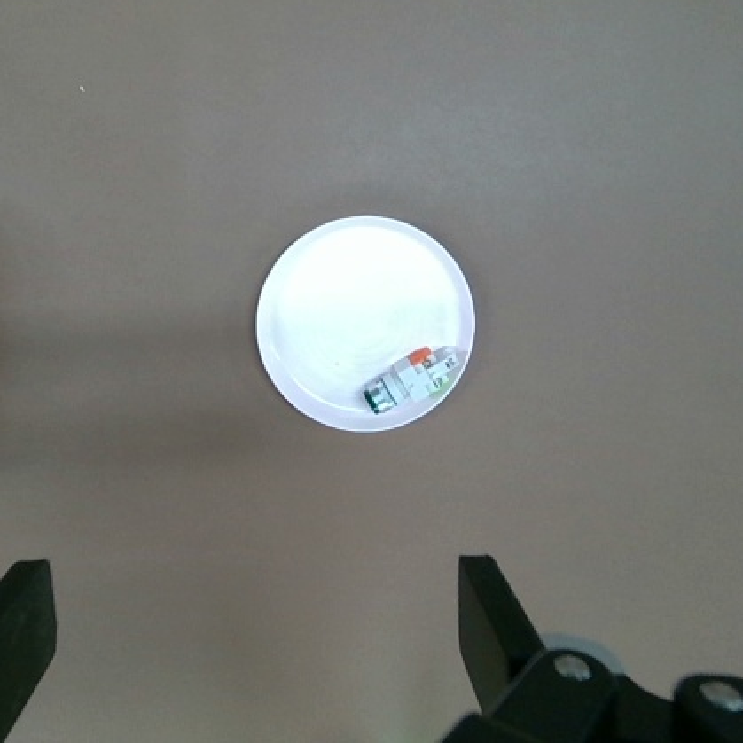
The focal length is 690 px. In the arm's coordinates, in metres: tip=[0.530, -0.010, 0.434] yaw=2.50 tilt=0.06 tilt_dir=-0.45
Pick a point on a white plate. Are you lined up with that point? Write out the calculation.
White plate: pixel (362, 291)
Going straight down, the gripper lands at: (313, 325)
Gap right in the image ≈ 0.043 m
Gap up in the image ≈ 0.030 m
Image right, in the arm's axes = (cos(yaw), sin(yaw)) = (cos(2.50), sin(2.50)) = (-0.801, 0.598)
Image up, in the arm's axes = (-sin(yaw), cos(yaw)) = (-0.598, -0.801)
Move = gap right × image right + gap up × image up = 0.043 × (-0.801, 0.598) + 0.030 × (-0.598, -0.801) = (-0.052, 0.002) m
Target = tip + move = (0.530, -0.010) + (-0.052, 0.002) = (0.478, -0.008) m
Length of the move = √((-0.052)² + 0.002²) = 0.052 m
Lined up (within 0.02 m)? 0.052 ≥ 0.02, so no
